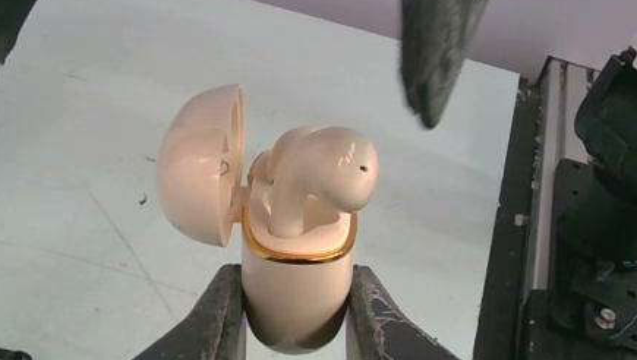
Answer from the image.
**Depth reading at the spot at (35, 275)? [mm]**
394 millimeters.

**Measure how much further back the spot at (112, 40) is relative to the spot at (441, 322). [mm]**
224 millimeters.

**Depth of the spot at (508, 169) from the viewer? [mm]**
565 millimeters.

